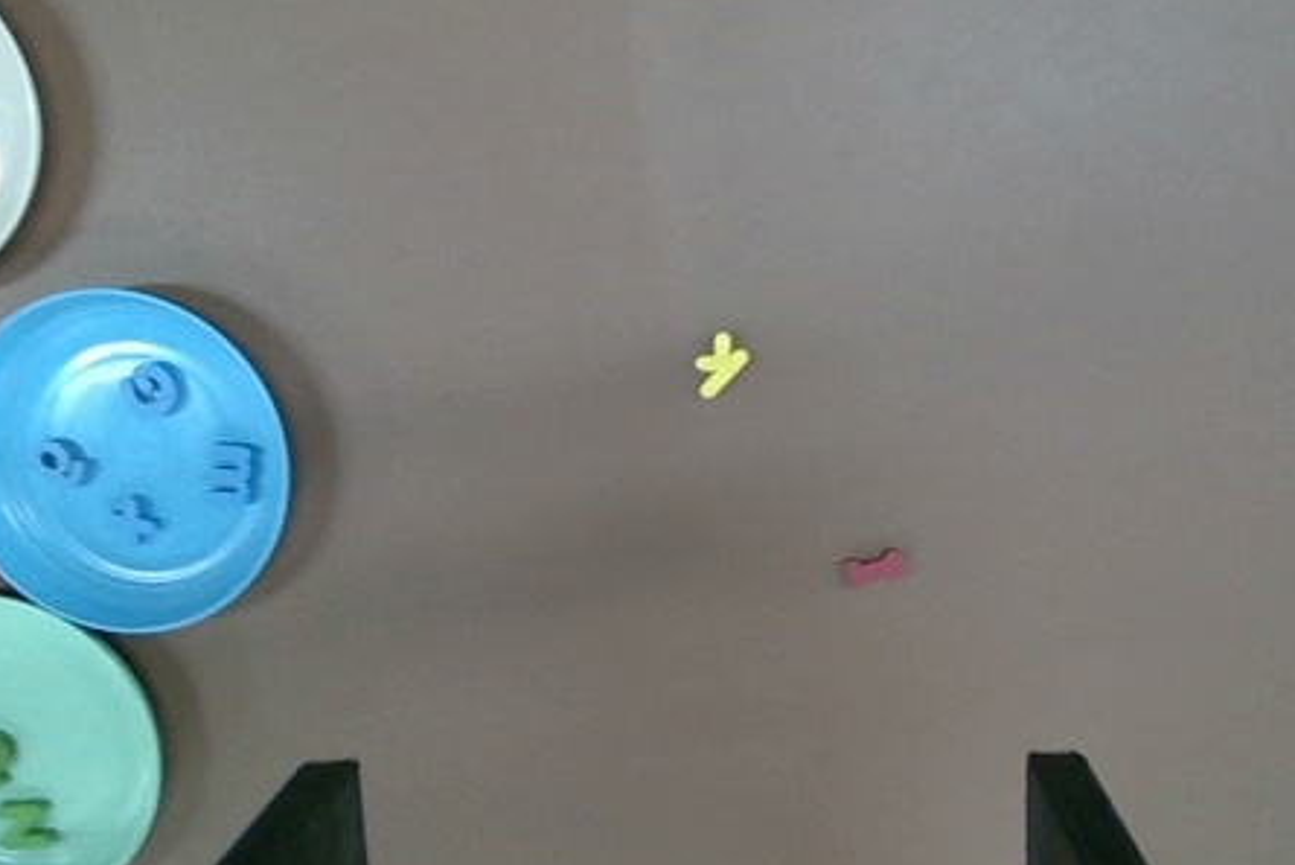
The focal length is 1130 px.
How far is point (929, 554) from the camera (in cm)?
63.9
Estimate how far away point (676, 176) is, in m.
0.614
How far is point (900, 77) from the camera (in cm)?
60.0
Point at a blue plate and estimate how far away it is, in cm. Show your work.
Position in the image: (117, 455)
Edge pixels: (119, 292), (119, 630)
Size in the image = 630 - 292 = 338 px
Actual size ≈ 19.5 cm
Distance = focal length * actual size / size in the image = 1130 * 19.5 / 338 = 65.2 cm
